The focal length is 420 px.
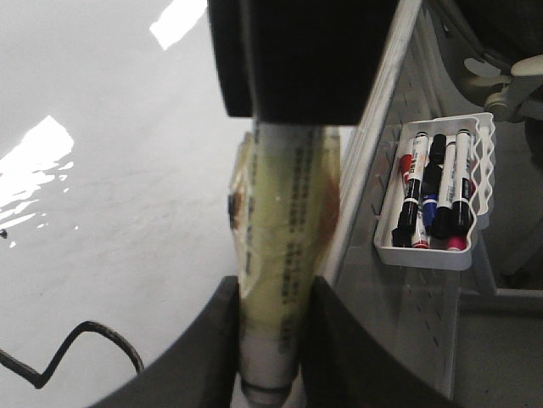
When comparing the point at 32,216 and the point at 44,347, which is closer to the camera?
the point at 44,347

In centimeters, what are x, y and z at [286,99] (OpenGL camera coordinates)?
(0.3, 1.7, -8.2)

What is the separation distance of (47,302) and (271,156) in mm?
138

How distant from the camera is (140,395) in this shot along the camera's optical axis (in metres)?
0.063

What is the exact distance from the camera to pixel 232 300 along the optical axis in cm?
10.0

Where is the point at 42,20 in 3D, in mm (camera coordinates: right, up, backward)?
(-134, 97, -247)

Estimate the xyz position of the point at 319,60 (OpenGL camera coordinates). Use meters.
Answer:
(0.009, 0.024, -0.078)

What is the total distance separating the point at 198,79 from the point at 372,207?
24.1 cm

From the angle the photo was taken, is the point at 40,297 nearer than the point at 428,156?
Yes

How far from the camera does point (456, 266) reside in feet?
1.260

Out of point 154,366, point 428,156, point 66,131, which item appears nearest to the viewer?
point 154,366

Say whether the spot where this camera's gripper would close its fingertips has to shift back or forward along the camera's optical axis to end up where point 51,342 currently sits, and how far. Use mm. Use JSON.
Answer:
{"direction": "forward", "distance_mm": 50}

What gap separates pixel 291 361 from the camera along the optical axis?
0.107 metres

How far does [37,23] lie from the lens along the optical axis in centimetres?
24.5

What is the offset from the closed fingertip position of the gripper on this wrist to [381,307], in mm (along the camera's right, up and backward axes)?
(108, -85, -298)

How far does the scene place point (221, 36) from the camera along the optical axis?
0.096 meters

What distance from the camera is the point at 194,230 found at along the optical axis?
21.3cm

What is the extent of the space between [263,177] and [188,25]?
23.9 centimetres

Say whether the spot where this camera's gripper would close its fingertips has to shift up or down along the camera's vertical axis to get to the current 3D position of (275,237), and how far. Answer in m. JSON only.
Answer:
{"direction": "up", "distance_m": 0.022}

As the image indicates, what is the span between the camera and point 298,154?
85mm

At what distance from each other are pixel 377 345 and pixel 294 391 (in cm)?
4.2

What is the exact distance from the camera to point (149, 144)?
230mm

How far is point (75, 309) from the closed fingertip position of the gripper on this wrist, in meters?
0.102

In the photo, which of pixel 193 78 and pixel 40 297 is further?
pixel 193 78

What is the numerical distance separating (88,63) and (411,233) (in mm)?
316

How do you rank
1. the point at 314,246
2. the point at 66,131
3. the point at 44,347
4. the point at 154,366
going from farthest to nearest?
the point at 66,131 > the point at 44,347 > the point at 314,246 > the point at 154,366

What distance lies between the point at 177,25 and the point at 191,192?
5.16 inches
